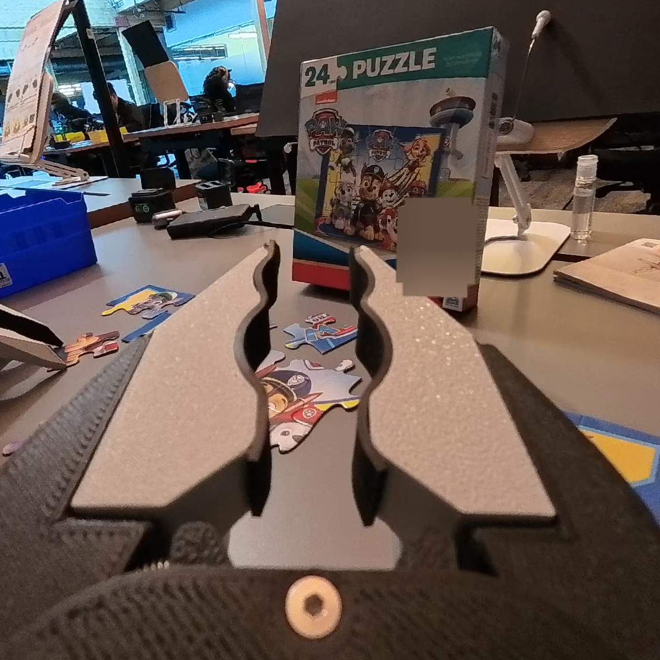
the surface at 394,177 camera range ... 15.1 inches.
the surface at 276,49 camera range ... 21.2 inches.
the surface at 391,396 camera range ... 3.3 inches.
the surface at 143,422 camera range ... 3.0 inches.
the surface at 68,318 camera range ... 19.3 inches.
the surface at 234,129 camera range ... 94.5 inches.
